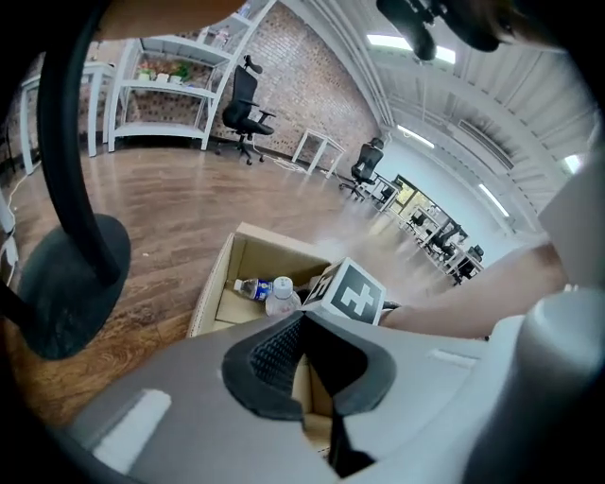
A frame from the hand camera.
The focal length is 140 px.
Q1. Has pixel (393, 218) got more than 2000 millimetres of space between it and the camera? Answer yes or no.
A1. Yes.

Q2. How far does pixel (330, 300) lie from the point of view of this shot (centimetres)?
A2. Approx. 11 centimetres.

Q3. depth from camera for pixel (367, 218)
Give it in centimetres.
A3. Approx. 200 centimetres.

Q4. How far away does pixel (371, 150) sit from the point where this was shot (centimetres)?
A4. Approx. 225 centimetres.

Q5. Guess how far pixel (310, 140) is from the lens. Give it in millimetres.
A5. Approx. 2792 millimetres.

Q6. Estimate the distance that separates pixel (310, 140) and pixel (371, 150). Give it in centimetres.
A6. Approx. 136 centimetres.

